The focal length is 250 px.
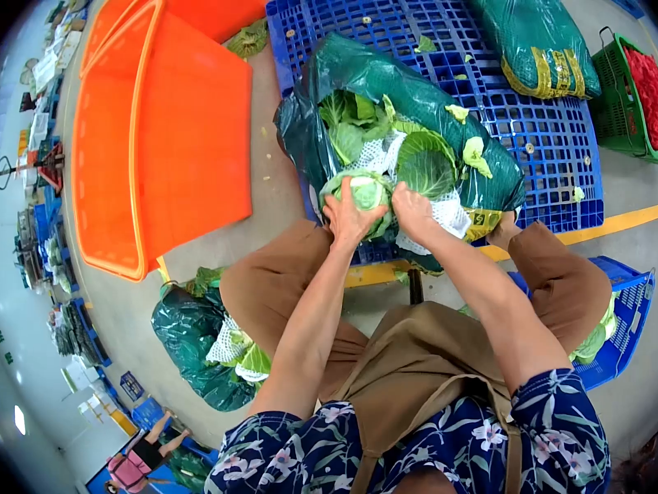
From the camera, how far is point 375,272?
0.957m

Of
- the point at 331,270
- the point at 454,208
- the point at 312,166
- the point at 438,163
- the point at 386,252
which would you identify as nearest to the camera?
the point at 331,270

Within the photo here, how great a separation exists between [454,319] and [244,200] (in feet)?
2.741

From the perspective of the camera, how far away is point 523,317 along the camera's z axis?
0.724ft

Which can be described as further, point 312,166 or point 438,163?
point 312,166

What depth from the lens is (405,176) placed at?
583mm

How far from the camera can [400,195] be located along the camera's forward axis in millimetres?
482

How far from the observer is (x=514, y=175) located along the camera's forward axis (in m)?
0.489

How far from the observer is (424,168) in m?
0.578

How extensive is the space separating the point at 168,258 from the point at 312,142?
3.679ft

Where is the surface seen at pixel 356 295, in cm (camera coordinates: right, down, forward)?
(10.8, 19.4, 99.9)

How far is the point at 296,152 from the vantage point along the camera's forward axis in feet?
2.080

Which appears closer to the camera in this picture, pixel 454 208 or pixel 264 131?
pixel 454 208

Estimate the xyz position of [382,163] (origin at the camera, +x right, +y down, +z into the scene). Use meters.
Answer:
(0.132, -0.209, 0.600)

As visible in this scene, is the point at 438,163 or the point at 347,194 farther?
the point at 438,163

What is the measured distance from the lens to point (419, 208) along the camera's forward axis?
45.3 centimetres

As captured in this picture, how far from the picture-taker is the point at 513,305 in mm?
237

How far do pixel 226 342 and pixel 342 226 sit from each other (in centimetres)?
49.2

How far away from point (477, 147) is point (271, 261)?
530 millimetres

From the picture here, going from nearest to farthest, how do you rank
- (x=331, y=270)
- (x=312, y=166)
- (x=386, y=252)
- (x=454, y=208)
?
(x=331, y=270) → (x=454, y=208) → (x=312, y=166) → (x=386, y=252)

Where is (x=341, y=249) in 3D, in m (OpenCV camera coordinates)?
(0.021, 0.004, 0.430)

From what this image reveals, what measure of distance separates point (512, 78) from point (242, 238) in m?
1.179

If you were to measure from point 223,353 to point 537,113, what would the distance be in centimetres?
125.6
